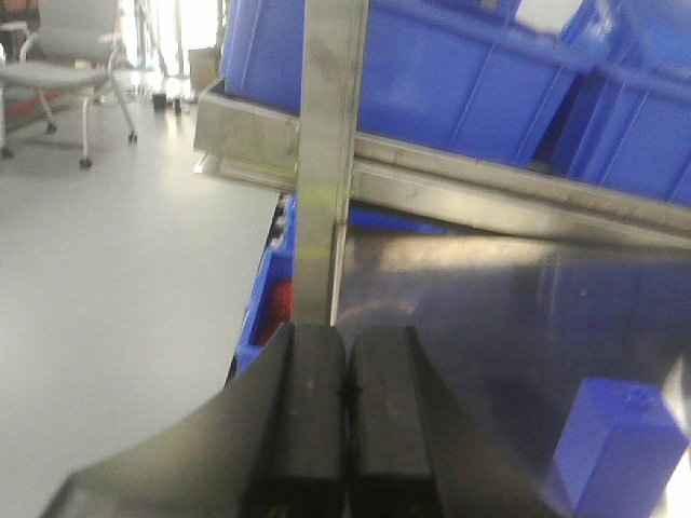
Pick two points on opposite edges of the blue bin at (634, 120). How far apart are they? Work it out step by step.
Actual size ≈ 14.6 cm
Edge pixels: (619, 189), (646, 72)
Size in pixels = √((646 − 619)² + (189 − 72)²) = 120 px
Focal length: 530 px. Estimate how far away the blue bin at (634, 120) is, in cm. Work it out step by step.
Depth = focal length × actual size / size in pixels = 530 × 14.6 / 120 = 64.5 cm
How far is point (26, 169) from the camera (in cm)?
247.4
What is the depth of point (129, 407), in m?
1.306
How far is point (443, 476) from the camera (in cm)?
6.9
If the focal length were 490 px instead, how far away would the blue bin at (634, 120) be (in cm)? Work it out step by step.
Depth = focal length × actual size / size in pixels = 490 × 14.6 / 120 = 59.6 cm
